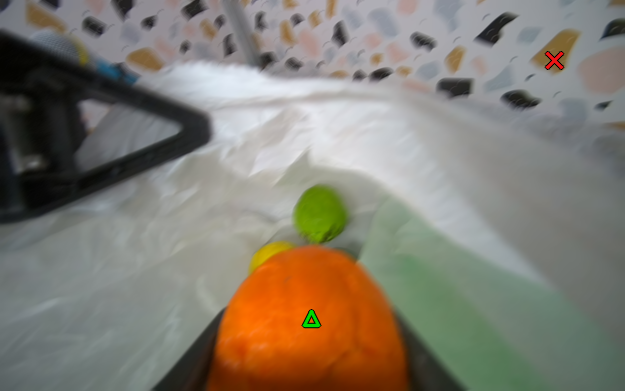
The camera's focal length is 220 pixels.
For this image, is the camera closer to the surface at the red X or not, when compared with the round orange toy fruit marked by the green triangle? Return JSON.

{"estimate": false}

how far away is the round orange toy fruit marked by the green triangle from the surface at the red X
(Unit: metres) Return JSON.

{"estimate_m": 0.479}

